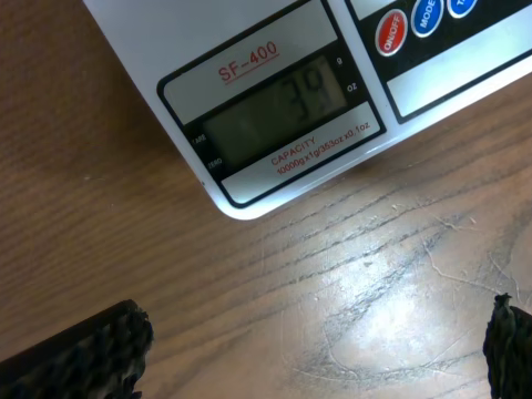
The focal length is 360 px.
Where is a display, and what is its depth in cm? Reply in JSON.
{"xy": [259, 122], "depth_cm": 13.5}
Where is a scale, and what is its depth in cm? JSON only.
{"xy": [287, 84], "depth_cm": 13.2}
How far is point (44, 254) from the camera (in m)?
0.16
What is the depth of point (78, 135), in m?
0.15
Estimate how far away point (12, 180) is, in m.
0.16
